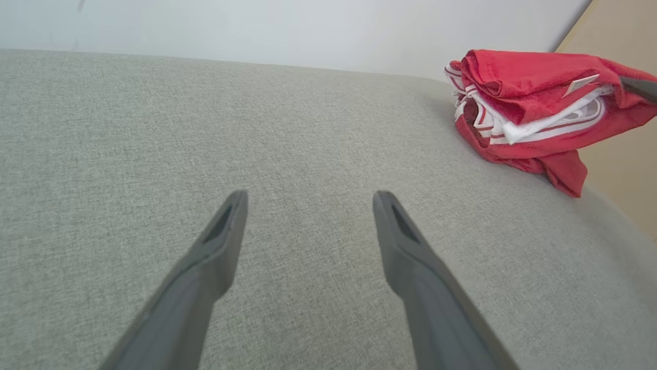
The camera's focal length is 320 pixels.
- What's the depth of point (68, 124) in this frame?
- ~7.4 in
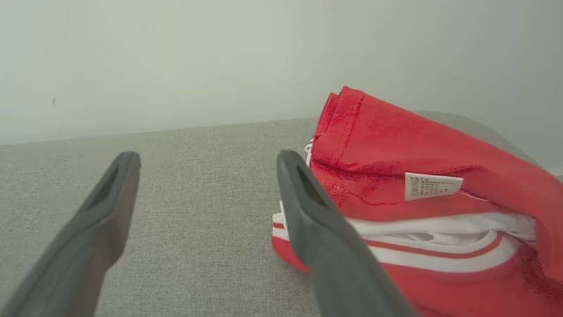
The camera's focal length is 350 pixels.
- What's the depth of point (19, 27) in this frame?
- ~18.1 in
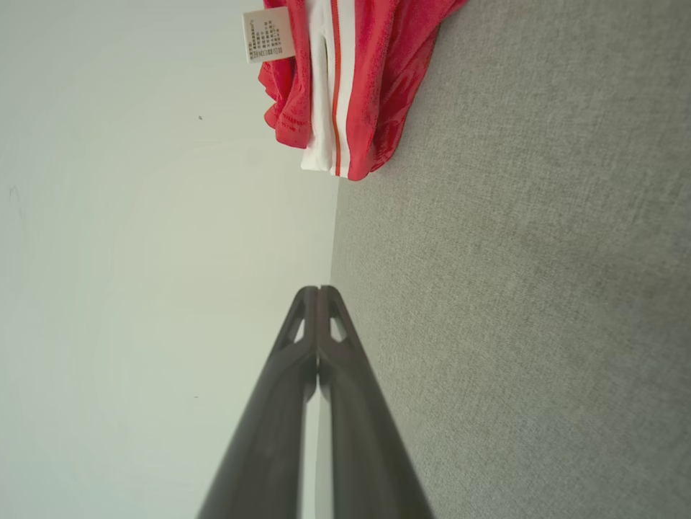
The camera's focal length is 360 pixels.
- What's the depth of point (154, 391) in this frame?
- ~27.2 in
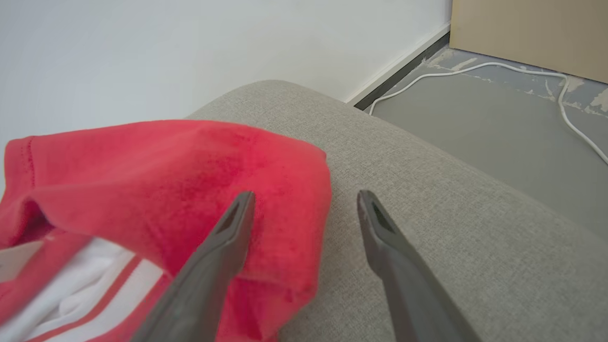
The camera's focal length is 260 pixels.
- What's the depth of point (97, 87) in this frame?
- ~15.0 in
